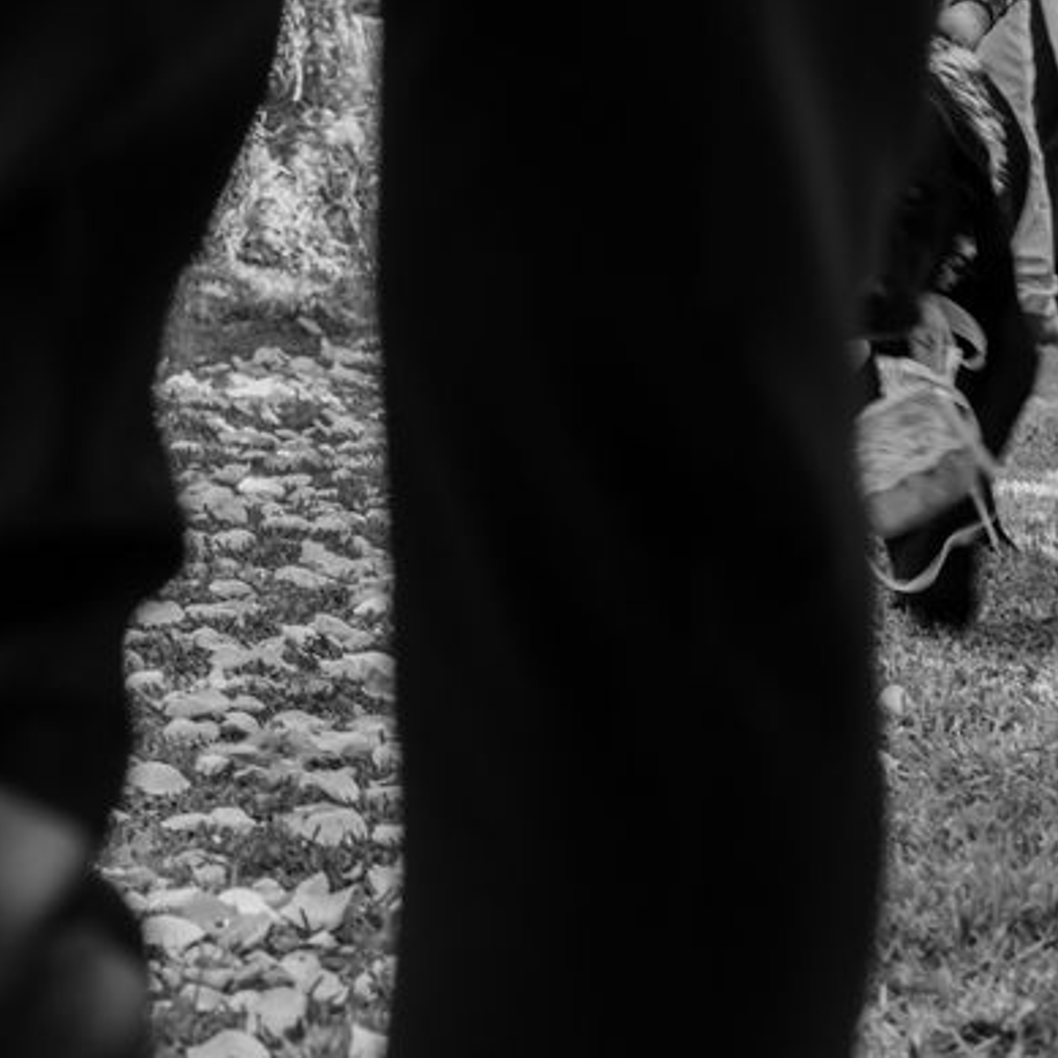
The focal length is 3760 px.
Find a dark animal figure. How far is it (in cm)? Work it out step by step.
Location: (977, 281)
Edges: (950, 624), (966, 53)
Size in the image = √((966 - 950)² + (624 - 53)²) = 571 px
Actual size ≈ 65.2 cm
Depth = focal length × actual size / size in the image = 3760 × 65.2 / 571 = 429.3 cm
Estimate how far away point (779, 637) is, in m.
3.116
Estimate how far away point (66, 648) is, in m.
3.037
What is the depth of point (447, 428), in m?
3.119
